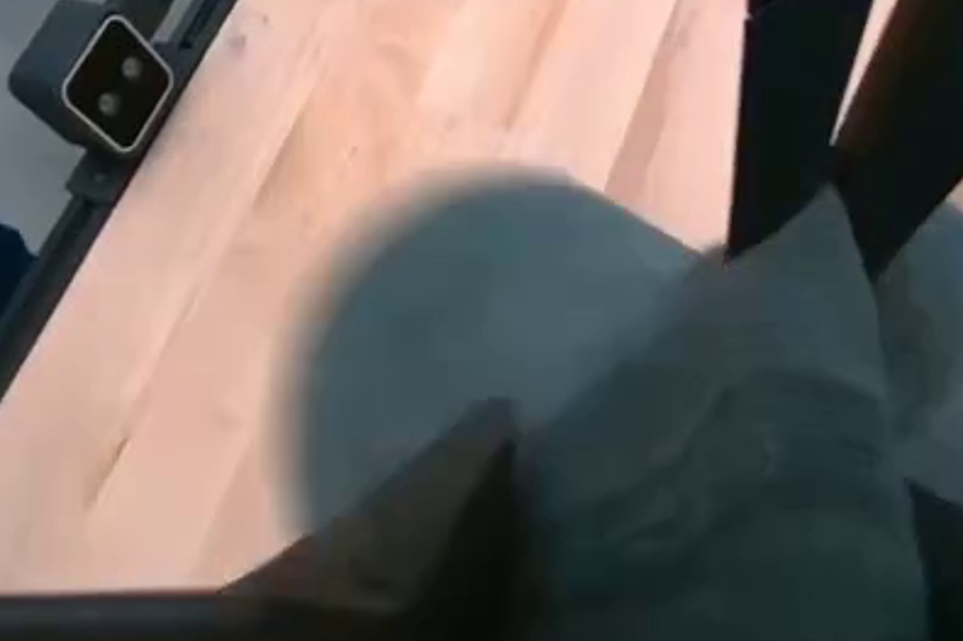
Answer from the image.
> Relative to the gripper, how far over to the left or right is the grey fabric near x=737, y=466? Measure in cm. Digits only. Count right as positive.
0.6
